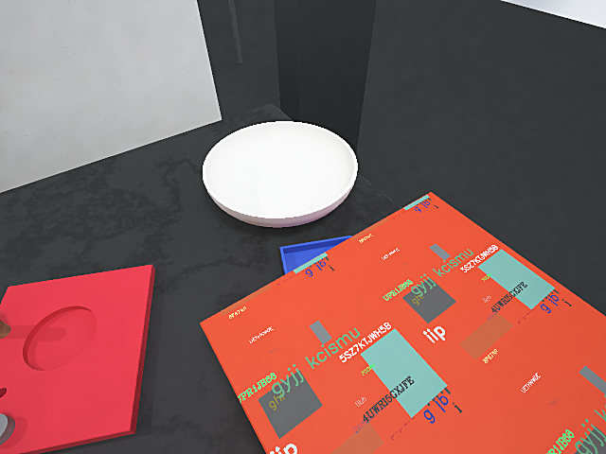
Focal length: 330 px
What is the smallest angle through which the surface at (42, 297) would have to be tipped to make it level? Approx. 0°.
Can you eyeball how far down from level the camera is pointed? Approx. 48°.
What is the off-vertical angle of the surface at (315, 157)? Approx. 54°.
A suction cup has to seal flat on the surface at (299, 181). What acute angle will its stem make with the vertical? Approx. 0°.
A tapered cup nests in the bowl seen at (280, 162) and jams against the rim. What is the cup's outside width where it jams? Approx. 14.6 cm.
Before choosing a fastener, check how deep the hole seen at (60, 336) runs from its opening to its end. Approx. 0.6 cm.
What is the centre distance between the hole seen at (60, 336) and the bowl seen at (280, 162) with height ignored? Approx. 22.7 cm.
